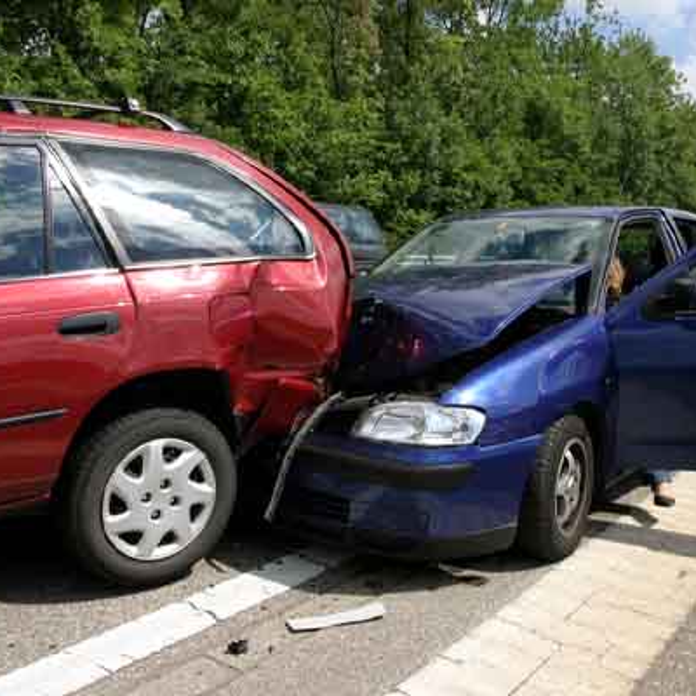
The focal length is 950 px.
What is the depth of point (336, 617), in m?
3.476
